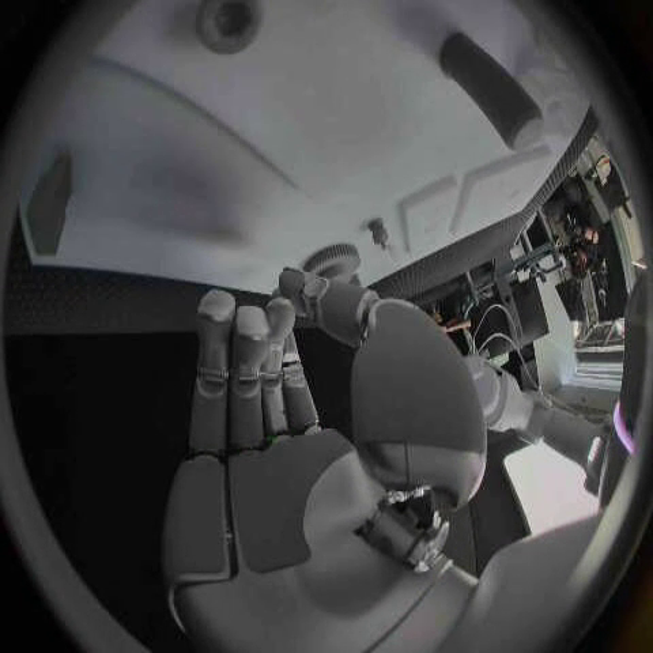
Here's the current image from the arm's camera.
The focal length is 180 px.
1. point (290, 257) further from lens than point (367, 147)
yes
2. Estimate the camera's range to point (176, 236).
Close to 0.084 meters.
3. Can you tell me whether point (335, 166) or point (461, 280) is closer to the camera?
Pretty sure it's point (335, 166).
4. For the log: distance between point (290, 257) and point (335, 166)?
About 0.089 meters, straight-line.
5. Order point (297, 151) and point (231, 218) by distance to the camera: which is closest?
Point (297, 151) is in front.
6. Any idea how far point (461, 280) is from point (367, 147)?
roughly 1.519 meters
